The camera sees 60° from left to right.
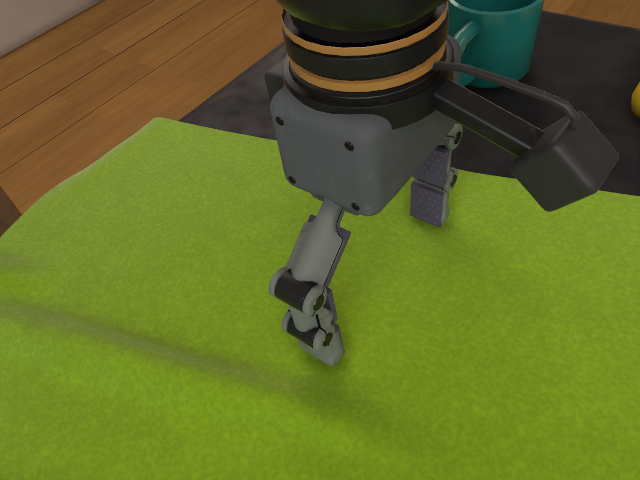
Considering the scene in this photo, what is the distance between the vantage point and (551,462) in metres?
0.254

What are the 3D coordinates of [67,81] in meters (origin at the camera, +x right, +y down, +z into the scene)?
(-0.987, -0.620, 2.173)

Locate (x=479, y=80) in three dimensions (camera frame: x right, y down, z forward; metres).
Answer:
(0.127, -0.127, 0.444)

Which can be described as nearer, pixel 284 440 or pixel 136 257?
pixel 284 440

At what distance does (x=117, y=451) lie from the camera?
282 millimetres

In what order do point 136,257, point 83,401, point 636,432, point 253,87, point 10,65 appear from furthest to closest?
point 10,65
point 253,87
point 136,257
point 83,401
point 636,432

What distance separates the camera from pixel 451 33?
436 millimetres

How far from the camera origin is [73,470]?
0.278 metres

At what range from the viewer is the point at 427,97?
0.208 m

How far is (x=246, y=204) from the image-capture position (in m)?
0.393

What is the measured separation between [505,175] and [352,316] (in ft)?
0.504

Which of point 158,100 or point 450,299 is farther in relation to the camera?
point 158,100

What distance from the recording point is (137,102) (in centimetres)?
201.1

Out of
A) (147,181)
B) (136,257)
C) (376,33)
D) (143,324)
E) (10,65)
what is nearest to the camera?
(376,33)

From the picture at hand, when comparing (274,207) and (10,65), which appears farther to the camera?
(10,65)

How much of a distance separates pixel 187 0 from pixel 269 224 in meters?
2.480

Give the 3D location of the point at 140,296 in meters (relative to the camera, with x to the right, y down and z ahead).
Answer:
(-0.113, 0.035, 0.348)

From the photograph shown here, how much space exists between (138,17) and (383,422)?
8.514 feet

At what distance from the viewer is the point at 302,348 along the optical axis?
0.991ft

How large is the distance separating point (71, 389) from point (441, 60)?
10.14 inches

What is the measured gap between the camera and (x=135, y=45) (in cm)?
230.4

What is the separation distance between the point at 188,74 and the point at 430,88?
6.717 feet

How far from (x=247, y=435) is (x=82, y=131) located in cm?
188.9
